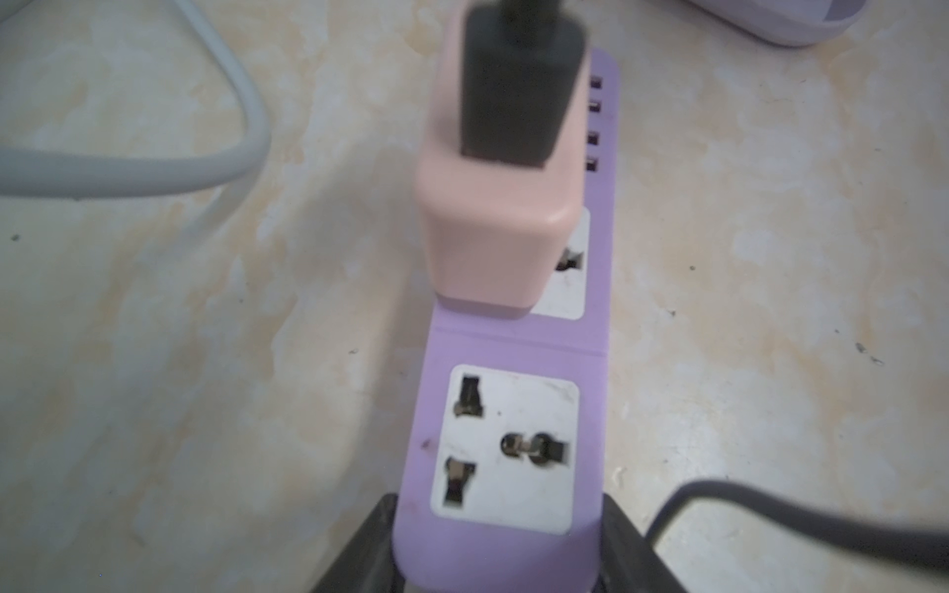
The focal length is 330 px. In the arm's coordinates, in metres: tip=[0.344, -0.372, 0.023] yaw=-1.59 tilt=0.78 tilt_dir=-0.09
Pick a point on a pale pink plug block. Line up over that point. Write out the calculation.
Pale pink plug block: at (498, 213)
Where the gripper would land: (480, 491)
Offset right in the image ≈ 0.000 m
Offset up in the image ≈ 0.048 m
Image right, in the arm's axes = (cos(yaw), sin(yaw)) = (cos(-1.59), sin(-1.59)) = (-0.019, -1.000)
Image up, in the arm's axes = (-sin(yaw), cos(yaw)) = (1.000, -0.019)
Move = offset right · image right + offset up · image up = 0.000 · (-0.019, -1.000) + 0.048 · (1.000, -0.019) = (0.048, -0.001) m
Goal = tip + move = (0.344, -0.372) + (0.048, -0.001) = (0.392, -0.373) m
Distance to move = √(0.048² + (-0.001)²) = 0.048 m
Lined up before moving (within 0.02 m)? 0.048 ≥ 0.02, so no
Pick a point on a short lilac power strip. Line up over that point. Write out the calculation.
Short lilac power strip: at (452, 557)
Where the gripper would land: (480, 491)
Offset right in the image ≈ -0.008 m
Offset up in the image ≈ -0.006 m
Image right, in the arm's axes = (cos(yaw), sin(yaw)) = (cos(-1.59), sin(-1.59)) = (-0.019, -1.000)
Image up, in the arm's axes = (-sin(yaw), cos(yaw)) = (1.000, -0.019)
Move = offset right · image right + offset up · image up = -0.008 · (-0.019, -1.000) + (-0.006) · (1.000, -0.019) = (-0.006, 0.008) m
Goal = tip + move = (0.344, -0.372) + (-0.006, 0.008) = (0.338, -0.364) m
Distance to move = √((-0.006)² + 0.008²) = 0.010 m
Lined up before moving (within 0.02 m)? 0.010 < 0.02, so yes
